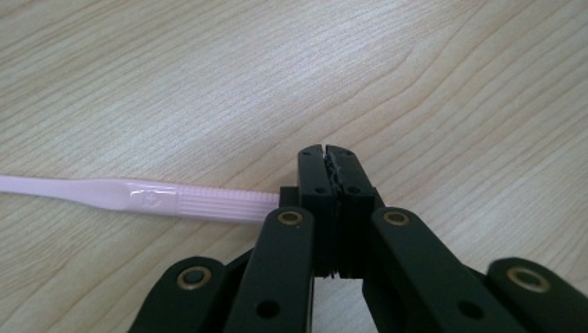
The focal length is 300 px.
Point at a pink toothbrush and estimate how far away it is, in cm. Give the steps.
Pixel: (146, 201)
Edges: (137, 211), (140, 180)
Size in the image = √((140 − 137)² + (211 − 180)²) = 31 px
Real size ≈ 1.2 cm
Distance from the camera = focal length × real size ÷ size in the image = 300 × 1.2 ÷ 31 = 11.6 cm
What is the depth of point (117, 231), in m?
0.113
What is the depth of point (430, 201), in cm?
12.9
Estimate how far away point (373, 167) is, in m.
0.126
